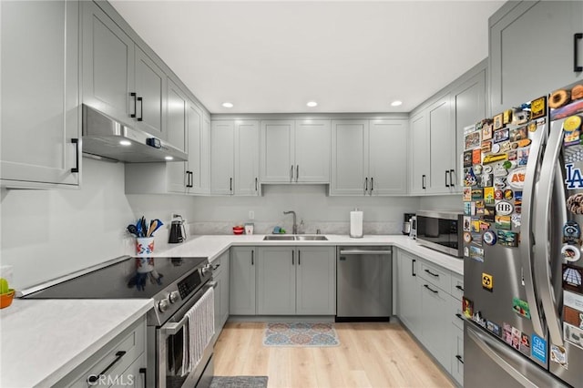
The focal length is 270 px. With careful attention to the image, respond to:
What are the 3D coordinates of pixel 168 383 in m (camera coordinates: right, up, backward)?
(-0.62, -0.96, -1.39)

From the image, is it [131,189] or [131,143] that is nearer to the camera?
[131,143]

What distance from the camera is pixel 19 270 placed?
4.35 ft

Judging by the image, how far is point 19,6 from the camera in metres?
1.00

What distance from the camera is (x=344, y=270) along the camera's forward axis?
3.05m

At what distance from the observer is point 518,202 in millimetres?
1177

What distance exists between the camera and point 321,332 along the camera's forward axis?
2852 millimetres

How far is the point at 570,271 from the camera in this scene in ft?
3.19

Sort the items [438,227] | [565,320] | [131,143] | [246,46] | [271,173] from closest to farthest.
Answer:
1. [565,320]
2. [131,143]
3. [246,46]
4. [438,227]
5. [271,173]

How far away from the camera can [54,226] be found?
1.54 m

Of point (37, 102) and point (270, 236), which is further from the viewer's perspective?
point (270, 236)

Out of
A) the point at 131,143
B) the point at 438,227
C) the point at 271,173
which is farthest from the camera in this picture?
the point at 271,173

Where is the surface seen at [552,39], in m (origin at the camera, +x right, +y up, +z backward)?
(1.14, 0.67, -1.20)

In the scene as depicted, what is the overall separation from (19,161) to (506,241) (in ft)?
6.56

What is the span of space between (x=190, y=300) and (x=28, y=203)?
98 centimetres

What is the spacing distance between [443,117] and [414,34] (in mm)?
1130

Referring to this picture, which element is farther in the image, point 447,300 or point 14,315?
point 447,300

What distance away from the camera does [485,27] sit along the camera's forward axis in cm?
172

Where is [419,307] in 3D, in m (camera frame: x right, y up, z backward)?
(1.18, -1.05, -2.53)

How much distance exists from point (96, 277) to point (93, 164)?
0.76 metres

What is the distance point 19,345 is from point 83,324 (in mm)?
172

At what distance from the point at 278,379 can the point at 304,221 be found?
6.37ft

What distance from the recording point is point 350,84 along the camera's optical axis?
8.41 feet
